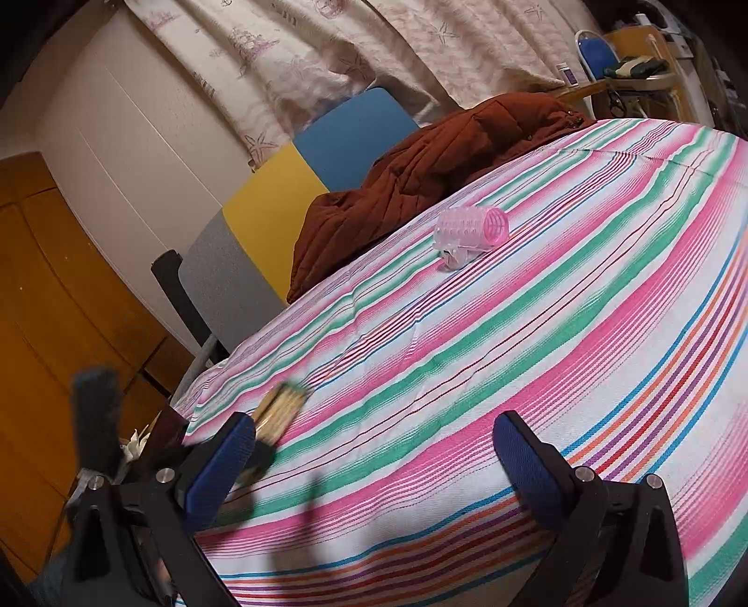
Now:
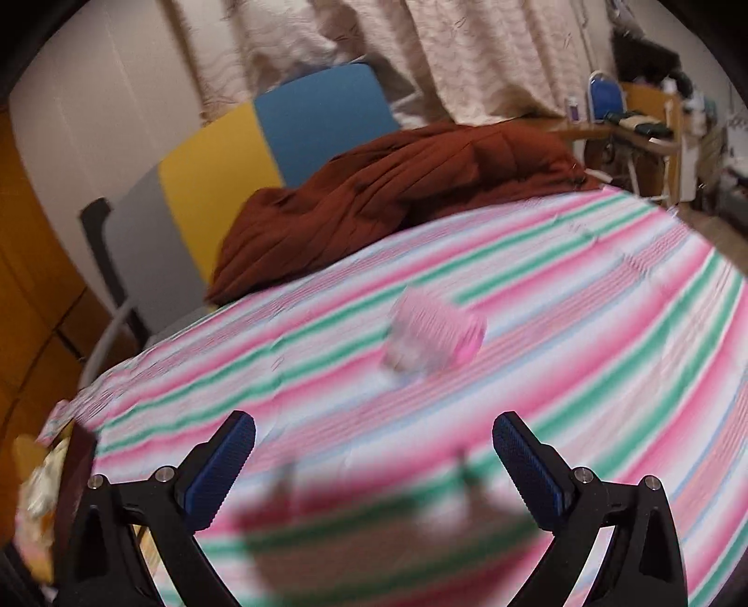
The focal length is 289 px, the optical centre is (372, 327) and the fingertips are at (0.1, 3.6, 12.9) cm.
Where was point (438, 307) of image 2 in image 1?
[466, 212]
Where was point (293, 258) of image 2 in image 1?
[357, 233]
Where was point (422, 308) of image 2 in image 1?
[454, 215]
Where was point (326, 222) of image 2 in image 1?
[378, 200]
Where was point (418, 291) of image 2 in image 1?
[450, 210]
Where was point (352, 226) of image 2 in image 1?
[400, 201]
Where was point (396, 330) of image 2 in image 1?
[440, 241]
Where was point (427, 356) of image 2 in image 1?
[466, 246]
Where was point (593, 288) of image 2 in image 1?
[594, 177]
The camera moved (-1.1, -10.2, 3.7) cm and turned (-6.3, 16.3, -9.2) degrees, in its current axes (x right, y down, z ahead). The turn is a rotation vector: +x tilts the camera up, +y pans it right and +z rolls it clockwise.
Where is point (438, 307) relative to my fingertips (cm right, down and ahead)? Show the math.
Same point in image 1: (466, 212)
Lens distortion: too large to triangulate
Depth ≈ 19.1 cm
Right of the camera = (x − centre x) × depth / focal length = (438 − 372) × 19.1 / 289 = 4.4 cm
Down from the camera = (y − centre y) × depth / focal length = (307 − 327) × 19.1 / 289 = -1.3 cm
From the fingertips = (right, down, depth) − fingertips = (4.4, -1.3, 19.1) − (0.1, 3.6, 12.9) = (4.3, -4.9, 6.2) cm
Between the fingers? no
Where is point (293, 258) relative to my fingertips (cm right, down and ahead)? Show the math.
Same point in image 1: (357, 233)
Lens distortion: small
Corrected for the turn = (357, 233) rotated by (6.3, -16.3, 9.2) degrees = (289, 182)
Shift in y = 182 − 258 = -76 px
Pixels from centre = 182 − 327 = -145 px
Depth = (focal length × move down − pixels from centre × move ahead) / shift = (289 × (-10.2) − (-145) × 3.7) / (-76) = (-2947.8 − (-536.5)) / (-76) = -2411.3 / (-76) = 31.7 cm
Right of the camera ≈ -9.2 cm
Down from the camera ≈ -8.0 cm
From the fingertips = (right, down, depth) − fingertips = (-9.2, -8.0, 31.7) − (0.1, 3.6, 12.9) = (-9.3, -11.6, 18.8) cm
Between the fingers? no
